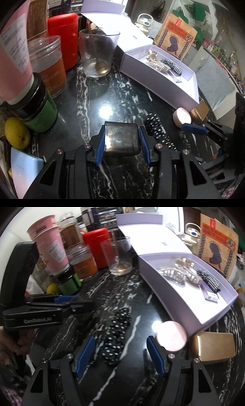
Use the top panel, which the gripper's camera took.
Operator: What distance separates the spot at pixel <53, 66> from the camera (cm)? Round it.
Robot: Roughly 12 cm.
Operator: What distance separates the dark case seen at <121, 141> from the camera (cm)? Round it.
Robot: Roughly 10 cm.
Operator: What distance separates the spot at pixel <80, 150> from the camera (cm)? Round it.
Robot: Roughly 7 cm.
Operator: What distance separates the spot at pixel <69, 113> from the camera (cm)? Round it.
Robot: Roughly 15 cm.
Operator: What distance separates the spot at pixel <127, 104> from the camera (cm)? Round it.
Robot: Roughly 20 cm.
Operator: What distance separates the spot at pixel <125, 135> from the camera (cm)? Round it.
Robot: Roughly 10 cm.
